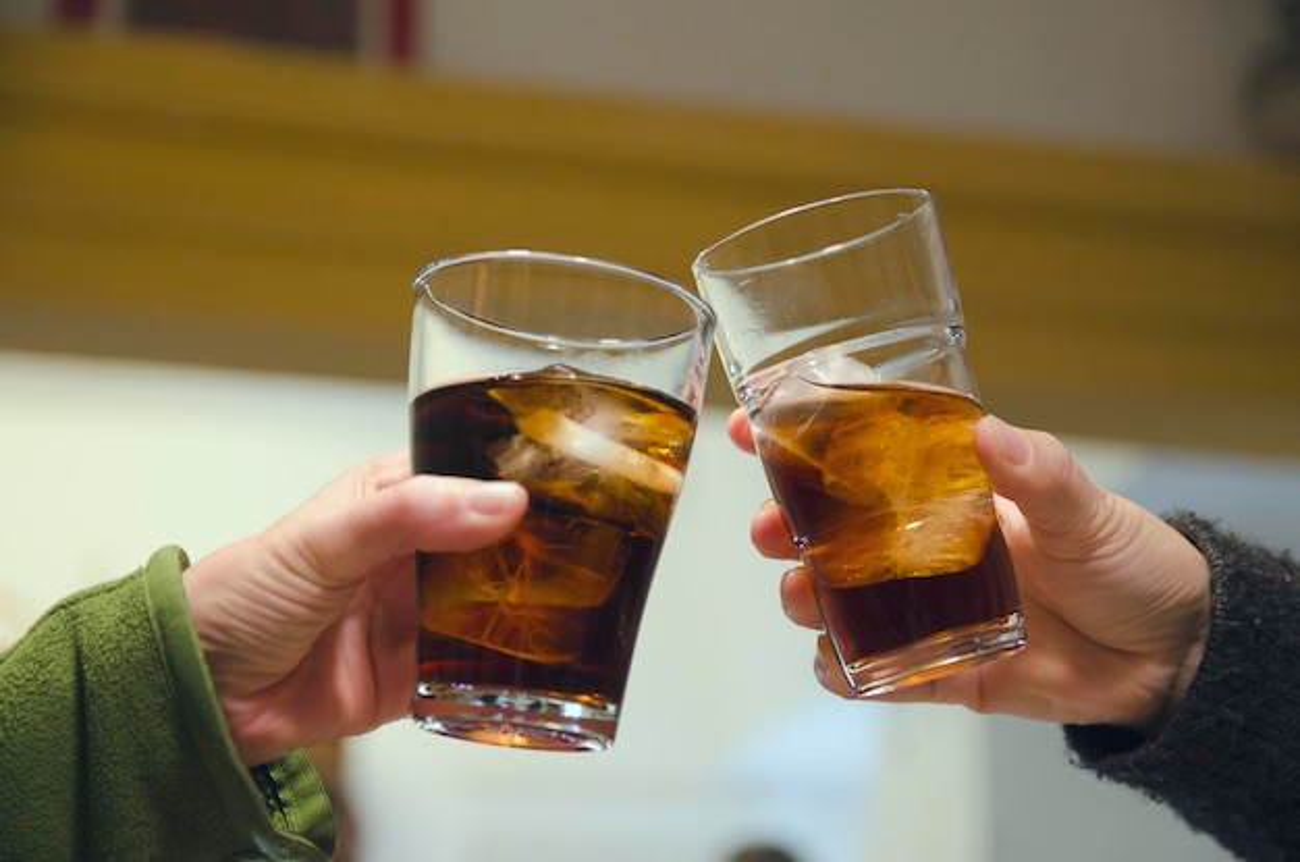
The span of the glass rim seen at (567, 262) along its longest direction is 3.0 inches.
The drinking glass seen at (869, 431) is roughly 2.3 inches across.
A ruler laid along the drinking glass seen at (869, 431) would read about 5.0 inches.
